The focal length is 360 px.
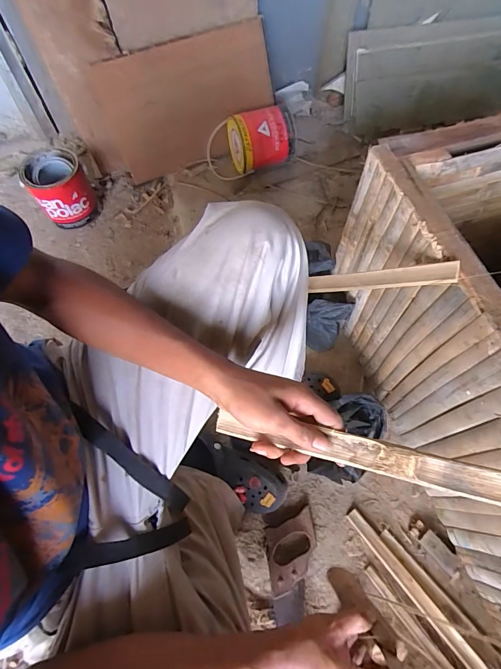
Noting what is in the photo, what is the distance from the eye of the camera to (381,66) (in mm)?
1093

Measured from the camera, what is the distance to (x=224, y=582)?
1.802ft

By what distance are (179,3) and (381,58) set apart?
0.595 metres

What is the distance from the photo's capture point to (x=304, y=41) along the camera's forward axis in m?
1.146

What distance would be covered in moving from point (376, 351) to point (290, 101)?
3.052ft

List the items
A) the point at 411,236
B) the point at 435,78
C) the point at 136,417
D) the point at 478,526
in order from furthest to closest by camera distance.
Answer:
the point at 435,78
the point at 478,526
the point at 411,236
the point at 136,417

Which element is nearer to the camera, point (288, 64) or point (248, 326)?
point (248, 326)

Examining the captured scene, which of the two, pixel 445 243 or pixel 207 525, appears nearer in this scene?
pixel 445 243

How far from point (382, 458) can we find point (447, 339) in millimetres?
263

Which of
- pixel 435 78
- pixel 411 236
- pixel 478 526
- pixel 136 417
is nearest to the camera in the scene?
pixel 136 417

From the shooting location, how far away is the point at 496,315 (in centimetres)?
43.7

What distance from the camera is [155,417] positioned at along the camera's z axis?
44.6cm

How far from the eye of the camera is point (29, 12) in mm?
818

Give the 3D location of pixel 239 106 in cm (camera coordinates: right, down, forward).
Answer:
(-3.0, -64.1, 102.4)

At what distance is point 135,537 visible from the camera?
43.3 centimetres

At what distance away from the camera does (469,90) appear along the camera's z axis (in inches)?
45.58

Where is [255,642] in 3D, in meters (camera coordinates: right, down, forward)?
(0.006, 0.358, 0.422)

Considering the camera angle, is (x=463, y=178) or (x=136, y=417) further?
(x=463, y=178)

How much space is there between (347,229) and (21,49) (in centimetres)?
105.5

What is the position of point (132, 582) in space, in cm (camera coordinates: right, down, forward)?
(-14.1, 29.5, 43.1)

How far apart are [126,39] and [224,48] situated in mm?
248

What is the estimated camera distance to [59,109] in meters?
1.163

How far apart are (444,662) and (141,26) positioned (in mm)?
1478
